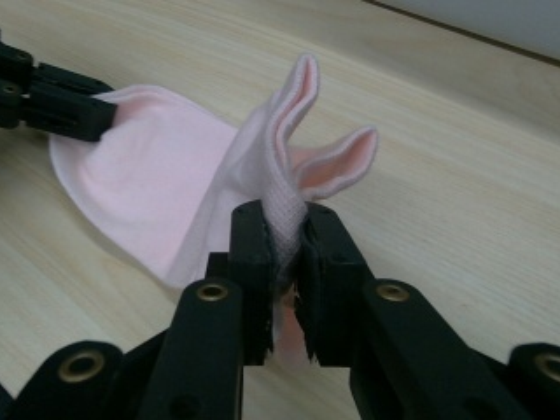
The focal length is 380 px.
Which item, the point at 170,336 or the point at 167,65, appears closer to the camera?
the point at 170,336

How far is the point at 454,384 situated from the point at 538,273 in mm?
132

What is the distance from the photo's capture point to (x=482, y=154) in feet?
0.595

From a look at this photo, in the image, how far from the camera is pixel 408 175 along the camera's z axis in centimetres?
17.9

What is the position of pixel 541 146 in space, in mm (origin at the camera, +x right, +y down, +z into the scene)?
(118, -29, 181)

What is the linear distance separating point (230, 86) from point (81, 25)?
127 mm

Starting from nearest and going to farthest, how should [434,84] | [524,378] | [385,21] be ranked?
[524,378]
[434,84]
[385,21]

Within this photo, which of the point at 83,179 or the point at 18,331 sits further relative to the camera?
the point at 83,179

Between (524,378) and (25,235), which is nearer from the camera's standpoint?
(524,378)

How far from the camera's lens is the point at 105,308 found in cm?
16.1

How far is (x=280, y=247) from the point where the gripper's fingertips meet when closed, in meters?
0.020

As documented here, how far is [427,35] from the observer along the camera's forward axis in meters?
0.215

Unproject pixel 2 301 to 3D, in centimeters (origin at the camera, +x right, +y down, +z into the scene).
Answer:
(-12.9, 4.3, 16.5)

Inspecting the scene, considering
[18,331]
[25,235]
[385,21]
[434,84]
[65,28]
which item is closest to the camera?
[18,331]

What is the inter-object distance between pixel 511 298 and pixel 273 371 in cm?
9.6

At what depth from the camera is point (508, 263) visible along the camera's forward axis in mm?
160

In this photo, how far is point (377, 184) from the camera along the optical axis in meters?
0.178

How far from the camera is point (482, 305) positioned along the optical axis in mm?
153

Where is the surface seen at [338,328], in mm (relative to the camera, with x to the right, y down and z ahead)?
(12, 24, 78)

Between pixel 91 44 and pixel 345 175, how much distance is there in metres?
0.203

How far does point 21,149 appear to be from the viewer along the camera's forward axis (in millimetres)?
204

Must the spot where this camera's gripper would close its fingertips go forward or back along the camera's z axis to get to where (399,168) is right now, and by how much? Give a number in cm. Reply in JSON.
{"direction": "forward", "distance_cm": 6.8}

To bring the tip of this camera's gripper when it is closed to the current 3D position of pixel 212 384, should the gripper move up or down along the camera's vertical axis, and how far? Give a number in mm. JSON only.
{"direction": "down", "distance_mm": 16}

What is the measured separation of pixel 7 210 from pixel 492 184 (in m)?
0.236

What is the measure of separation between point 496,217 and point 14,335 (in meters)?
0.215

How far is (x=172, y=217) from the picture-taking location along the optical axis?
175 millimetres

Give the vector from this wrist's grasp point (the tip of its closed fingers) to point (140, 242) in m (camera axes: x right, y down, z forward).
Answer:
(-0.063, 0.008, 0.058)
